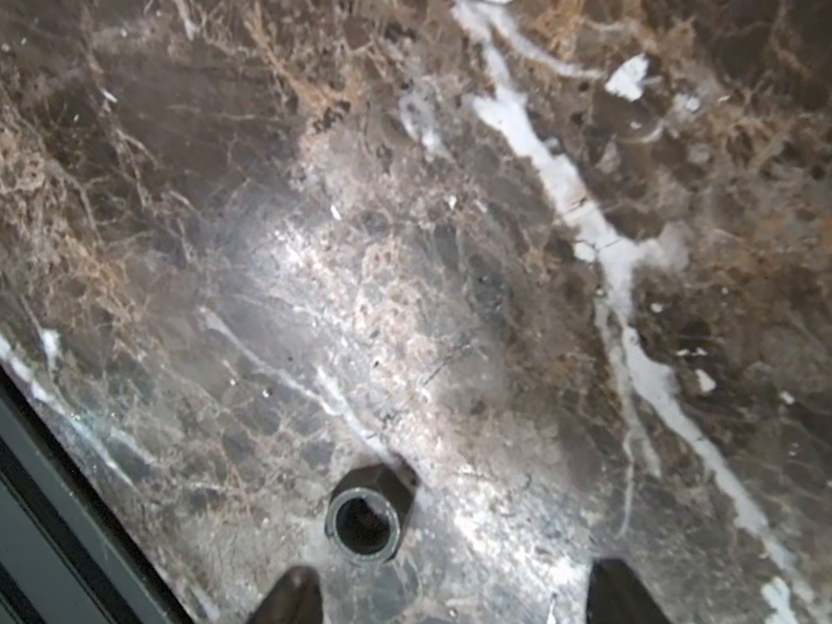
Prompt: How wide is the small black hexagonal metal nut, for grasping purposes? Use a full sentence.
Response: A gripper closing on the small black hexagonal metal nut needs an opening of about 21 mm.

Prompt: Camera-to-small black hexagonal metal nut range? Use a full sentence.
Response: In this image, the depth of the small black hexagonal metal nut is roughly 140 mm.

